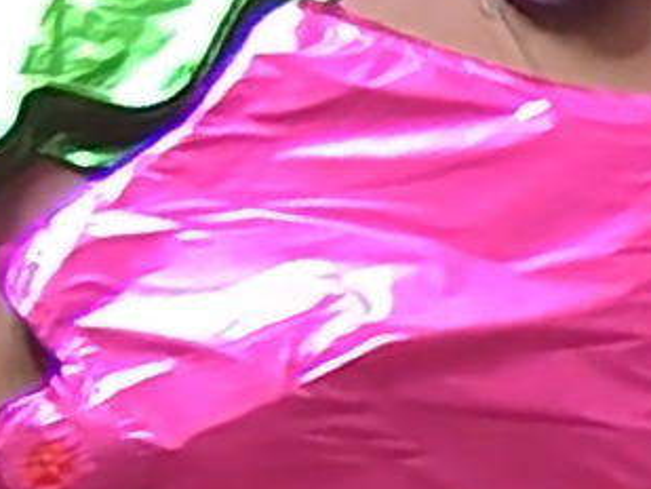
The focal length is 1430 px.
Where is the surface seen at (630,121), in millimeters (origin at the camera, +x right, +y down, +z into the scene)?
(115, -46, 533)

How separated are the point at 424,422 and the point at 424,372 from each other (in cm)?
1.8

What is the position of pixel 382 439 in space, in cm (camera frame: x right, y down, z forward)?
(1.8, 6.2, 45.7)

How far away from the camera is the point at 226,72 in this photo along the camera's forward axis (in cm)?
54.5

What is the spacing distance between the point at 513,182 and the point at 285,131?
0.086 meters

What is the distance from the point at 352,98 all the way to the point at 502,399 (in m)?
0.137

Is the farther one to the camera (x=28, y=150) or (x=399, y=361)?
(x=28, y=150)

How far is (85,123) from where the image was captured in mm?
537

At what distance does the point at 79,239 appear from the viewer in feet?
1.656

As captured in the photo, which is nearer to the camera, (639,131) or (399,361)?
(399,361)

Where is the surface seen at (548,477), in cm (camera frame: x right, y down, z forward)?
(7.0, 7.3, 45.0)

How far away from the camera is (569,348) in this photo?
47.4 centimetres

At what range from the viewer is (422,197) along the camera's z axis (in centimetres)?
51.3

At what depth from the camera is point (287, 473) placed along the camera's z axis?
45.2cm

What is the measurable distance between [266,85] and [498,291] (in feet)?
0.409

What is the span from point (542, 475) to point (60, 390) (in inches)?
6.14

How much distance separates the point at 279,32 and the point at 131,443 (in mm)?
190

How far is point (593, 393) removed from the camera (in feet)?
1.524

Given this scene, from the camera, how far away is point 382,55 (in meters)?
0.554

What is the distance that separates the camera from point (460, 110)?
53.6 centimetres
